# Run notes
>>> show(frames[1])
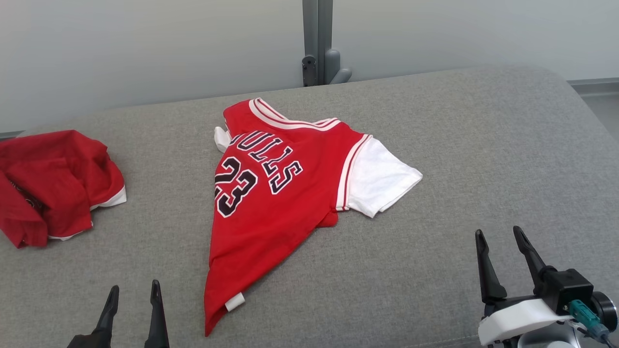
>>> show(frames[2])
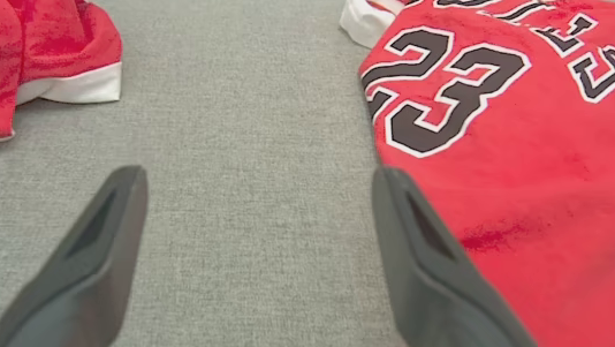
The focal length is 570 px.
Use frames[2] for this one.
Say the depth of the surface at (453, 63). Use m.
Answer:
0.305 metres
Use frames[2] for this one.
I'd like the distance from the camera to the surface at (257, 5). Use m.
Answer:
0.417 metres
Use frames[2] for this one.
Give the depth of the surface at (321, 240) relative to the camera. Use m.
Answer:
0.244 metres
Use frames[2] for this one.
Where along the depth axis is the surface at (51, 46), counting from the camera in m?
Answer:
0.276 metres
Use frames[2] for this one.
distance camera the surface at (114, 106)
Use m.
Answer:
0.299 metres
